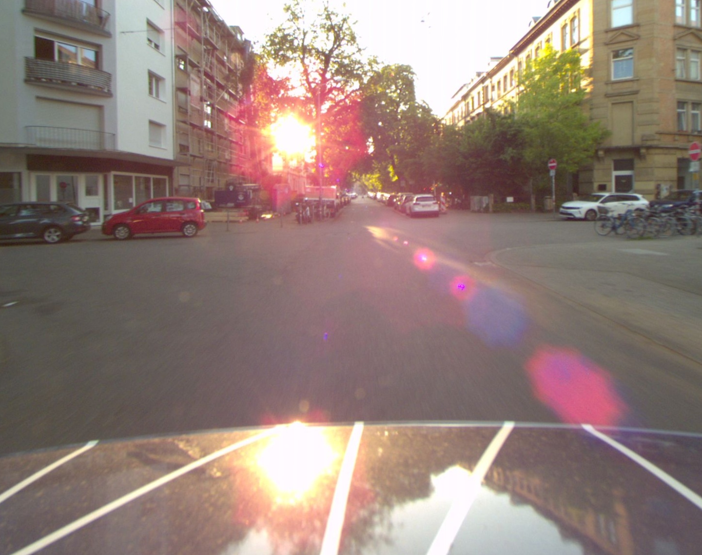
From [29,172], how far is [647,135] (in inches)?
1282

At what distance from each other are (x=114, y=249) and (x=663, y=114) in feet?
99.3

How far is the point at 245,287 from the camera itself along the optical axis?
27.2ft

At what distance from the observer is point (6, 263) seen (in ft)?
39.3

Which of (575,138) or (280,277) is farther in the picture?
(575,138)

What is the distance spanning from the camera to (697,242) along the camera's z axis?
43.6ft

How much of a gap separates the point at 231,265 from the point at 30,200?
42.9 feet

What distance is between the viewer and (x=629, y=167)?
27.1 m

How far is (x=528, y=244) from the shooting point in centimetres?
1360

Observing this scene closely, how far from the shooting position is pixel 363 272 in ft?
31.5

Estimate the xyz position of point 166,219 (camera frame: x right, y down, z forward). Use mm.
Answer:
(-6749, -2176, 16218)

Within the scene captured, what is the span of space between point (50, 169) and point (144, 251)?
339 inches

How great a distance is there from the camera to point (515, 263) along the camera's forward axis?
10.5 m

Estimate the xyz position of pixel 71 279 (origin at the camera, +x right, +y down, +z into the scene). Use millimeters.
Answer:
(-5891, -18, 9611)

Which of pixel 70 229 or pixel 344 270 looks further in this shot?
pixel 70 229

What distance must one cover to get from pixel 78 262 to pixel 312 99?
74.0 ft

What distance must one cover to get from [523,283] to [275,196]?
29.1 m

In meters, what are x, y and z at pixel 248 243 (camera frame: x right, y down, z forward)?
(-3.47, -1.21, 15.11)

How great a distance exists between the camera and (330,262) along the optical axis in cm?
1077

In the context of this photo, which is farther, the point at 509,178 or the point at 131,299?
the point at 509,178

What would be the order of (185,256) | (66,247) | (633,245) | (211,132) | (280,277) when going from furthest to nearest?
(211,132)
(66,247)
(633,245)
(185,256)
(280,277)

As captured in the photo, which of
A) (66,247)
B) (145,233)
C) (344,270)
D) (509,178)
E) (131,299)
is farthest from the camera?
(509,178)

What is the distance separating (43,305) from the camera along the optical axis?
24.7 feet
